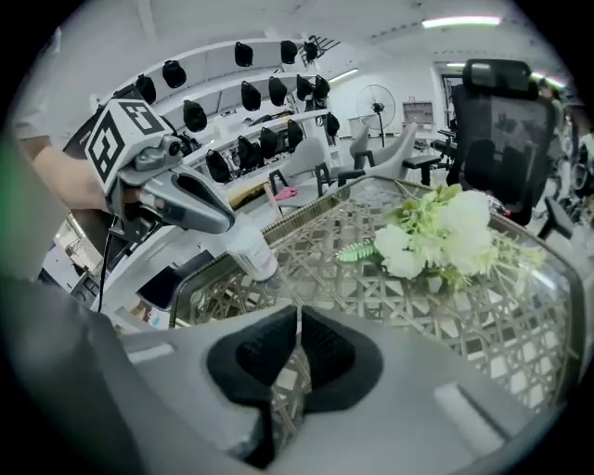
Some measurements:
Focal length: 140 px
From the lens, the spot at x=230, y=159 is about 110.0 cm away.
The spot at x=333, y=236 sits 25.9 cm from the camera.
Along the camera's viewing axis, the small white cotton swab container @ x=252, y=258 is 19.1 cm out.
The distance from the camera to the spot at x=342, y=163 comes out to 152.8 cm.
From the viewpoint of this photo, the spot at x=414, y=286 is 14.1 cm away.
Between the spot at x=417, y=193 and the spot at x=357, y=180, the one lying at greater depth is the spot at x=357, y=180.
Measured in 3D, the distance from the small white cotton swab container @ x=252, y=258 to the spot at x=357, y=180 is 37.2 cm.
